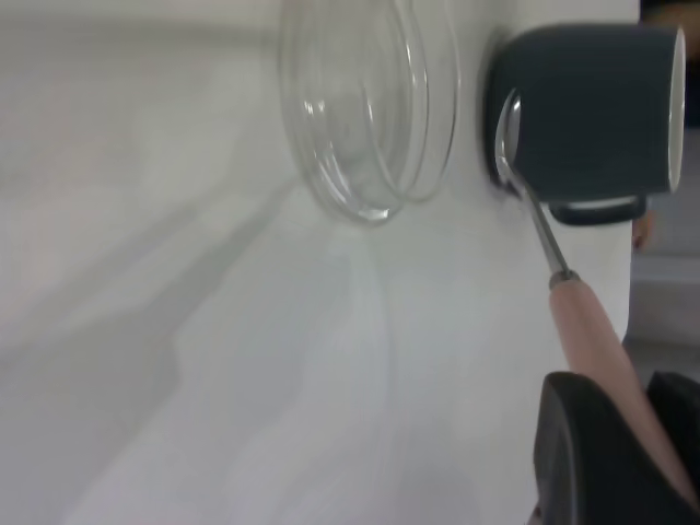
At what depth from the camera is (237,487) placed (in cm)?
19.1

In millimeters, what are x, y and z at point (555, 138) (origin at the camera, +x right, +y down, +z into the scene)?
(96, -64, 327)

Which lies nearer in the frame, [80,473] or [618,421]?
[618,421]

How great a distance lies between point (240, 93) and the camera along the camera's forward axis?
18.5 centimetres

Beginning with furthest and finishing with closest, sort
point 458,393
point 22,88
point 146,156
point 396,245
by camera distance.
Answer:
point 458,393 → point 396,245 → point 146,156 → point 22,88

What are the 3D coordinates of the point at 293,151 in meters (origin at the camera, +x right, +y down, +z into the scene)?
(-0.020, -0.037, 0.207)

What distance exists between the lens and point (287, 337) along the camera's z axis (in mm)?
209

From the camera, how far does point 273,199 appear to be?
200 millimetres

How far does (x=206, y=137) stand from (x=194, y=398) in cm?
6.8

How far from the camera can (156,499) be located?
0.538 ft

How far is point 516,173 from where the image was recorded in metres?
0.346

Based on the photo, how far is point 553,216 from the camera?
418mm

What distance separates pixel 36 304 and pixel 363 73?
0.482ft

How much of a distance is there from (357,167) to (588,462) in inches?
6.56

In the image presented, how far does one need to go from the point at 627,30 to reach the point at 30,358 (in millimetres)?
307

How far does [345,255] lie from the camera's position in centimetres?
23.7

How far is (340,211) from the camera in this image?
23.3cm

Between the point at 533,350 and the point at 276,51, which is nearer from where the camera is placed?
the point at 276,51

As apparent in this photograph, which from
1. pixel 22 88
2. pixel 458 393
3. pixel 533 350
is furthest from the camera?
pixel 533 350

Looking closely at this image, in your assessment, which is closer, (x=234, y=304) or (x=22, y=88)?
(x=22, y=88)

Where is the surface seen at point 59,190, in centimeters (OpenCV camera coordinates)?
(-6.0, -1.6, 13.7)

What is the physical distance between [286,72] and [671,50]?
0.653 ft

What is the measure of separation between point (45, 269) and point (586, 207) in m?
0.337
